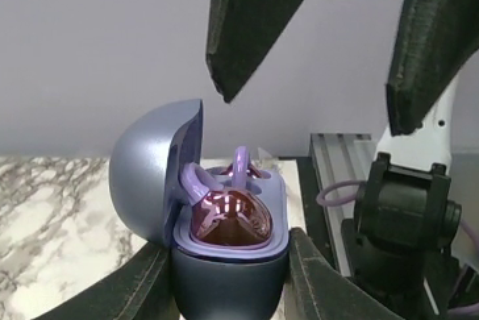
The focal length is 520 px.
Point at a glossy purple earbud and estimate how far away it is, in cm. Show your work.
Pixel: (229, 216)
Edge pixels: (192, 214), (255, 196)
Apparent span = √((255 − 192)² + (214 − 196)²) = 66 px
True span ≈ 1.5 cm
Depth = focal length × true span / apparent span = 520 × 1.5 / 66 = 11.8 cm
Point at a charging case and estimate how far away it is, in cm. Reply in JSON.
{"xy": [226, 287], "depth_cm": 11.1}
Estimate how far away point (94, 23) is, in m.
0.678
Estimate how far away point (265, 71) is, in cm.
72.1
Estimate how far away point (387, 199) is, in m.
0.438
